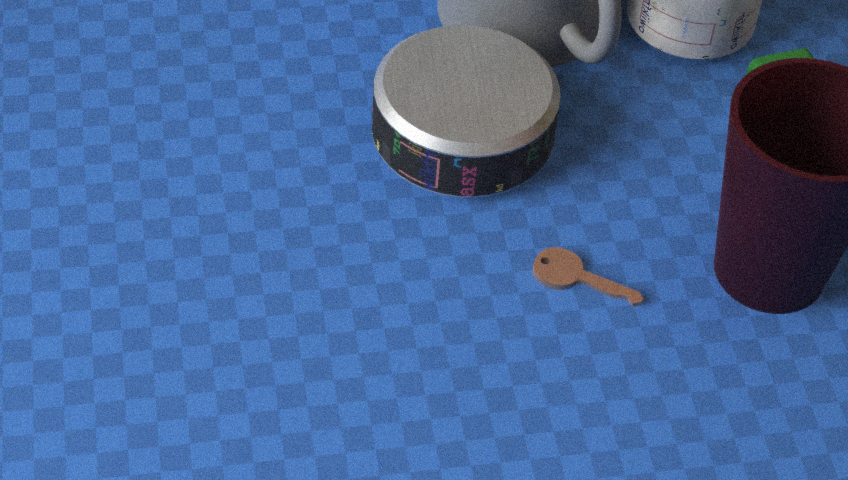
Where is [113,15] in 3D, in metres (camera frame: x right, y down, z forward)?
(-0.153, -0.111, 0.841)

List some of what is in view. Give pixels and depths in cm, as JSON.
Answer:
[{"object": "key", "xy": [572, 273], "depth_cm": 74.2}]

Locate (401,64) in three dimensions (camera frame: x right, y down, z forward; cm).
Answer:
(-1.0, -8.0, 77.8)

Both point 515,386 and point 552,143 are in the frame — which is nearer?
point 515,386

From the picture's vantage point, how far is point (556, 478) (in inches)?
26.62

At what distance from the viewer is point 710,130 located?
810mm

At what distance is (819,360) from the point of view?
2.370ft

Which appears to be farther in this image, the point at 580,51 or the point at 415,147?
the point at 580,51

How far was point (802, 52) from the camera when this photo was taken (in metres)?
0.822

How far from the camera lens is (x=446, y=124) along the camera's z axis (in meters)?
0.754

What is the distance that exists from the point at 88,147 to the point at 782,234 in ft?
1.031

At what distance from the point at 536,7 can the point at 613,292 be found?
0.150 meters

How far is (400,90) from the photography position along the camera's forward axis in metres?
0.766

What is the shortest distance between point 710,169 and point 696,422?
0.476 feet

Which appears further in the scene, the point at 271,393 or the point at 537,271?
the point at 537,271

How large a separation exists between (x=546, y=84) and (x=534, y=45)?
5.2 cm

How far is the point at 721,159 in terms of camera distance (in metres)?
0.798

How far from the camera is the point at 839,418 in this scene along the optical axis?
2.306ft
